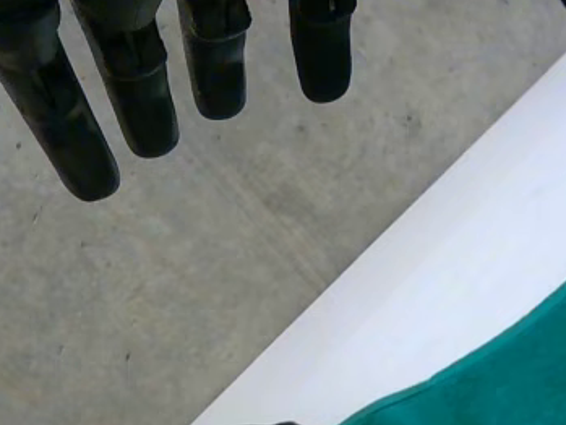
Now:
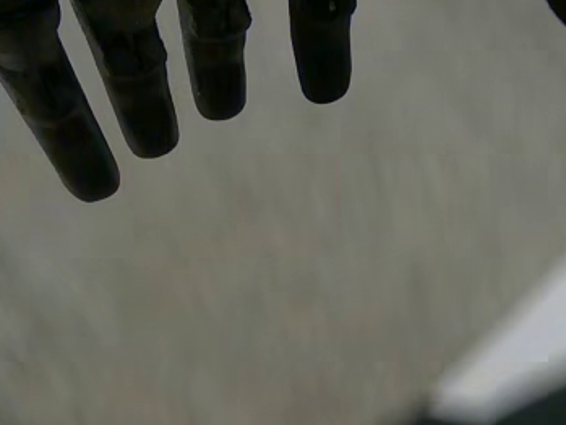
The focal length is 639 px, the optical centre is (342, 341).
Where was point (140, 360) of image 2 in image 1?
out of view
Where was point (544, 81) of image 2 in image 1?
[242, 201]
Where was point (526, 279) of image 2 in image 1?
[232, 366]
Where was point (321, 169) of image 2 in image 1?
[35, 270]
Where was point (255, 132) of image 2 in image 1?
out of view
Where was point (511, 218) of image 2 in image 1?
[217, 314]
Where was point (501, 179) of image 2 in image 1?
[206, 281]
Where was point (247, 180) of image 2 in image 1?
out of view
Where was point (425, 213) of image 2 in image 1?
[136, 309]
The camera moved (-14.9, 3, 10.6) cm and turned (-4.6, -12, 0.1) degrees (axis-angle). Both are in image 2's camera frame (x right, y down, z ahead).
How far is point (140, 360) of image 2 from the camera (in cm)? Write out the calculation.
Match in image 1: out of view, so can't triangulate
Depth ≈ 56.7 cm
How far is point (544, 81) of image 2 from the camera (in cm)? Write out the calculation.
Match in image 1: (242, 201)
Lens distortion: small
With the camera's turn undone = (242, 201) rotated by (4.6, 12, -0.1) degrees = (376, 148)
Shift in x = 376 - 544 = -168 px
Pixels from centre = 376 - 342 = 34 px
Depth = (focal length * move right - pixels from centre * move ahead) / shift = (639 * (-14.9) - 34 * 10.6) / (-168) = (-9521.1 - 360.4) / (-168) = -9881.5 / (-168) = 58.8 cm
